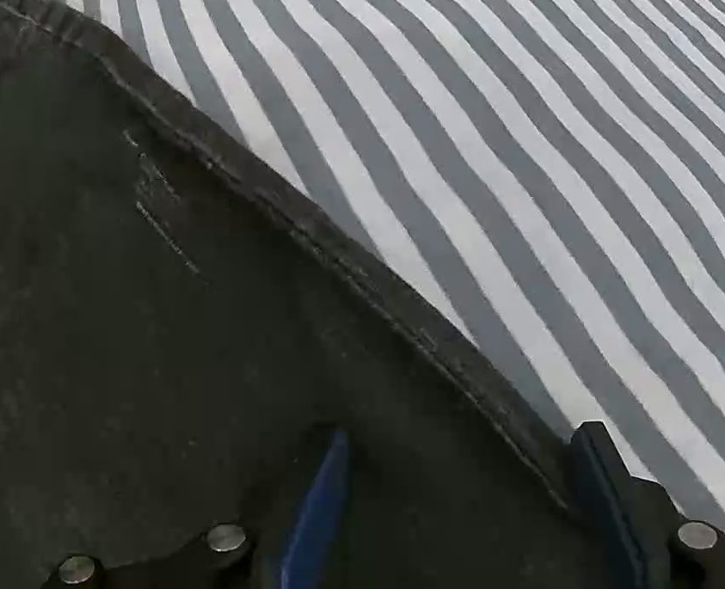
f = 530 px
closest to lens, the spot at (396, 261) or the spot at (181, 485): The spot at (181, 485)
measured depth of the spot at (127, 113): 152 mm
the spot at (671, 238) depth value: 141 mm
